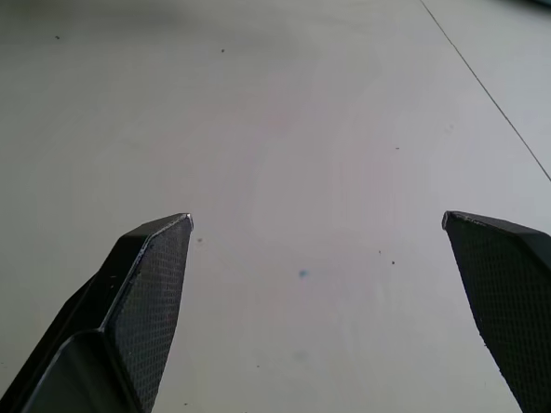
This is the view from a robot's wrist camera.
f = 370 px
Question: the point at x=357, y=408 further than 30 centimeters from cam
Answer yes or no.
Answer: No

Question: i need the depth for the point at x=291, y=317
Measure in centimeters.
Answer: It's 17.0 centimeters away.

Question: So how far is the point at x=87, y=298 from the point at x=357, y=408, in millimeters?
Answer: approx 132 millimeters

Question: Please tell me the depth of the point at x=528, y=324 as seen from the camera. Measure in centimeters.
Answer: It's 7.0 centimeters away.

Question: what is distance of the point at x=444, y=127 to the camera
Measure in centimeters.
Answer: 28.2 centimeters.

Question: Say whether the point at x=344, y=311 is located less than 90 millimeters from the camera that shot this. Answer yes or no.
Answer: No

